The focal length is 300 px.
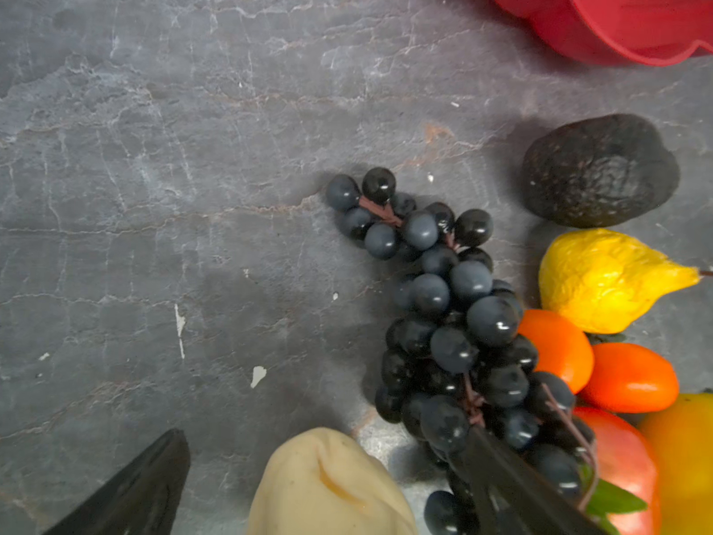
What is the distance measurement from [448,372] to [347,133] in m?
0.14

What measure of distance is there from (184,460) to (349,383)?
86mm

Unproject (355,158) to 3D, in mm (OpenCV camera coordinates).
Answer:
(-2, -61, 181)

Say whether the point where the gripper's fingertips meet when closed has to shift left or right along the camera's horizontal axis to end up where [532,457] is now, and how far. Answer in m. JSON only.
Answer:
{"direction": "right", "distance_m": 0.077}

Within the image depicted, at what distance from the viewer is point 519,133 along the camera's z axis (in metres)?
0.22

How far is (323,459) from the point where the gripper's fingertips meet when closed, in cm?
2.3

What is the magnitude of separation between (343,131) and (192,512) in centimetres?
20.3

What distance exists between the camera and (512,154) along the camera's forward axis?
213 millimetres

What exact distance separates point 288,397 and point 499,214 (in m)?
0.17

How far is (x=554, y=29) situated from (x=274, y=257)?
0.694 ft

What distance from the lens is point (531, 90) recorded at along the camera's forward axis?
8.87 inches

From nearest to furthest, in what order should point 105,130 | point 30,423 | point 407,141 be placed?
1. point 30,423
2. point 105,130
3. point 407,141

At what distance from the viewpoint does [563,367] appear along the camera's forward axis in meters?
0.15

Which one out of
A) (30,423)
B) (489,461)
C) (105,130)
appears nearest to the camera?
(489,461)

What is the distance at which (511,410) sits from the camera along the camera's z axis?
0.421 feet

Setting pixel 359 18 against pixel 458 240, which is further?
pixel 359 18

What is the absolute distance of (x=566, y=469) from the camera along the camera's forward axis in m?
0.12

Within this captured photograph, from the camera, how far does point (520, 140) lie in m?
0.22

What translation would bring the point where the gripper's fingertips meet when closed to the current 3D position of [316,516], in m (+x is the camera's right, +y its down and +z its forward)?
(-0.003, 0.023, 0.002)

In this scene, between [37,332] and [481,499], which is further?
[37,332]

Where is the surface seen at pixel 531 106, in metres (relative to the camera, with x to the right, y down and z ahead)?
(0.120, -0.105, 0.223)

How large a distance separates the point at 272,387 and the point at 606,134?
20.5 cm

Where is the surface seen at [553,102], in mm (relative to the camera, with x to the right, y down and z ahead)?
(138, -109, 229)

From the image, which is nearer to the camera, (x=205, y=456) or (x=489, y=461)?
(x=489, y=461)

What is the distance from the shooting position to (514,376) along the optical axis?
12.3 cm

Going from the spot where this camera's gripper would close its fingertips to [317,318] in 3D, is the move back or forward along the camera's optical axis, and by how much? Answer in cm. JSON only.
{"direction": "forward", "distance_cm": 6.8}

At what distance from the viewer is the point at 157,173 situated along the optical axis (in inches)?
5.89
